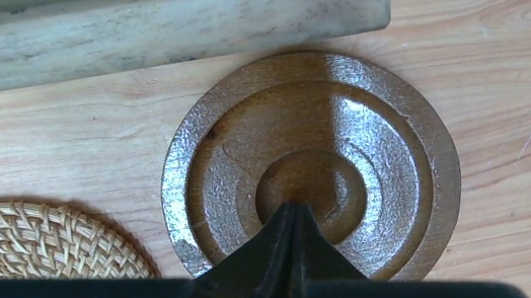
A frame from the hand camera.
Looking at this frame, how far are the fingertips from the tan woven coaster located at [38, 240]?
[a] 187 mm
[b] 98 mm
[c] 52 mm
b
